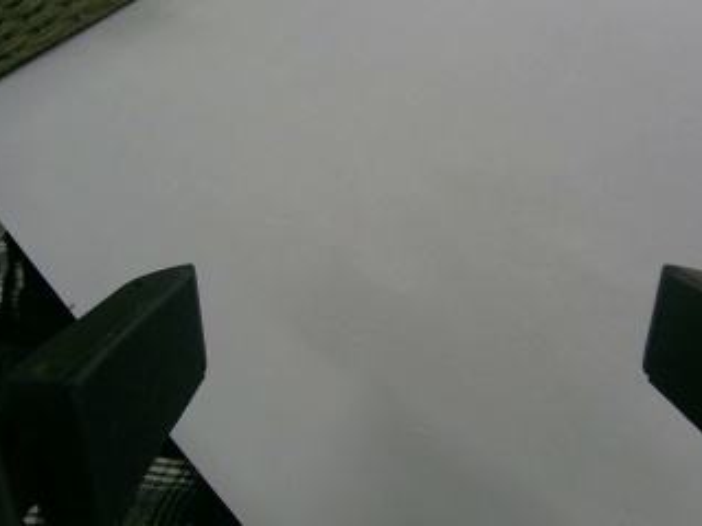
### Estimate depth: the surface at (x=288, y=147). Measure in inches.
10.7 in

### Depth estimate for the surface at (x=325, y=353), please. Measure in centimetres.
20.3 cm

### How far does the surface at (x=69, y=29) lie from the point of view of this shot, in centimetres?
36.8 cm

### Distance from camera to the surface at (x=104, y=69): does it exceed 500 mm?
No

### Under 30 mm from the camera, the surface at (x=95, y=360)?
No

